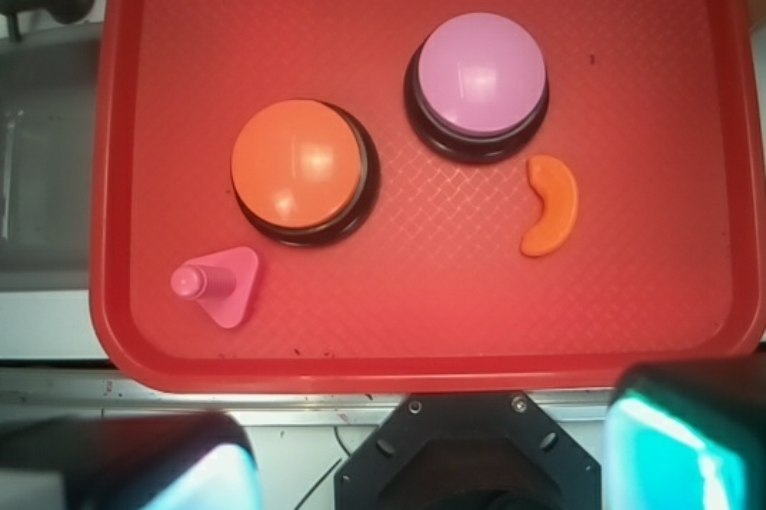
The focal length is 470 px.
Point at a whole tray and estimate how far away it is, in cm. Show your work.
Pixel: (428, 349)
Endpoints: (96, 157), (762, 157)
Size in pixels = 762 − 96 = 666 px
Actual size ≈ 41.6 cm
Distance = focal length × actual size / size in pixels = 470 × 41.6 / 666 = 29.4 cm
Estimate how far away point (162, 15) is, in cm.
29.5
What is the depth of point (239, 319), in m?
0.270
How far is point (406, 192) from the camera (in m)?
0.292
